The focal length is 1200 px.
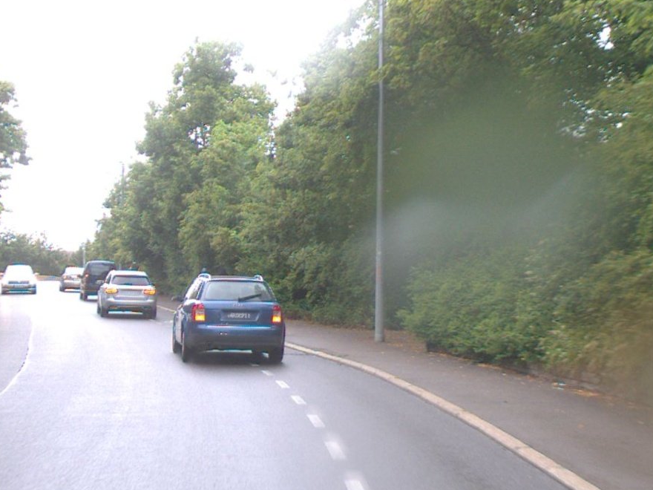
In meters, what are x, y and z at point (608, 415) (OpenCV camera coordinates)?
(2.94, 1.69, 12.38)

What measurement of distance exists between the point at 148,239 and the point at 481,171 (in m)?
40.1

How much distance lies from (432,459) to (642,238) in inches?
203

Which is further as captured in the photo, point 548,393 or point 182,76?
point 182,76

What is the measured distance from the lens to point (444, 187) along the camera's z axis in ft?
88.5

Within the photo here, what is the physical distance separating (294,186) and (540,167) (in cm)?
1361

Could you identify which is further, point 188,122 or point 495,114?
point 188,122

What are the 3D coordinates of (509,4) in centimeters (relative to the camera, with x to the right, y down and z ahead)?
(349, -436, 2281)

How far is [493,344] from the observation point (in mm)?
18497

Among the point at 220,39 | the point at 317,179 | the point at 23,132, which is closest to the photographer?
the point at 317,179

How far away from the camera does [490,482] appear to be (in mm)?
8759

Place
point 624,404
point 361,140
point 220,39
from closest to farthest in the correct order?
1. point 624,404
2. point 361,140
3. point 220,39

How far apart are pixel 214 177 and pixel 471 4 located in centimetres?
2415

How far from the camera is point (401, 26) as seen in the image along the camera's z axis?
1082 inches

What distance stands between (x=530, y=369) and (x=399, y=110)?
11634 mm

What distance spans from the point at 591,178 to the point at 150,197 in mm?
45507

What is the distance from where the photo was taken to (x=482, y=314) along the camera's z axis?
18.7m

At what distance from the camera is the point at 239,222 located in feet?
141

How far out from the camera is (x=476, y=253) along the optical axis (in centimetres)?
2158

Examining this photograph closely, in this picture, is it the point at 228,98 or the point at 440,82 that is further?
the point at 228,98

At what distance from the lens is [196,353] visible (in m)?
19.6

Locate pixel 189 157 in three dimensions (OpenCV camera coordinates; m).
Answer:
(-5.80, -3.53, 51.10)

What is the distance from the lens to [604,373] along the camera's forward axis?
14.7 meters
